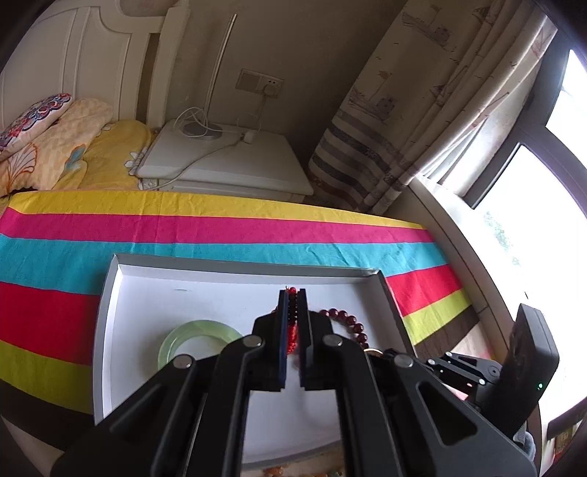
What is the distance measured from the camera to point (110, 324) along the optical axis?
131mm

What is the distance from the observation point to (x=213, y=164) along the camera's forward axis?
1.924ft

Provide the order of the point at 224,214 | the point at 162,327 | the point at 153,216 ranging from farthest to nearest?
the point at 224,214 > the point at 153,216 > the point at 162,327

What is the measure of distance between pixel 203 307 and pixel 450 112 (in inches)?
24.13

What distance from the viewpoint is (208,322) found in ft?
0.524

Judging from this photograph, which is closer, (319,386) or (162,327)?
(319,386)

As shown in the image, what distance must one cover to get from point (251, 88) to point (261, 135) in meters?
0.203

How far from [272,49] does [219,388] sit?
94.2 cm

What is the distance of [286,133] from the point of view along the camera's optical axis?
91.3 cm

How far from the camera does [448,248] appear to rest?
0.445 metres

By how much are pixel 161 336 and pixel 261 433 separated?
0.370 feet

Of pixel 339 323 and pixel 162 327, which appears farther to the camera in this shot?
pixel 339 323

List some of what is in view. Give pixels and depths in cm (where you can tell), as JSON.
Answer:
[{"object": "curtain", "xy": [415, 121], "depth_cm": 53.0}, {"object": "white nightstand", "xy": [228, 161], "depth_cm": 61.9}, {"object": "jade bangle", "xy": [198, 339]}, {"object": "bead bracelet", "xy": [345, 323]}]

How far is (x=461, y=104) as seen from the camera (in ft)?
1.115

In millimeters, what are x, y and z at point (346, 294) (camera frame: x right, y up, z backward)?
(64, -62, -257)

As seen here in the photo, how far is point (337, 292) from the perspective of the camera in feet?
0.833

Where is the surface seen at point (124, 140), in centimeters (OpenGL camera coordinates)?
(-53.9, 32.4, -52.4)

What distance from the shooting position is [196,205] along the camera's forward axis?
0.267 m
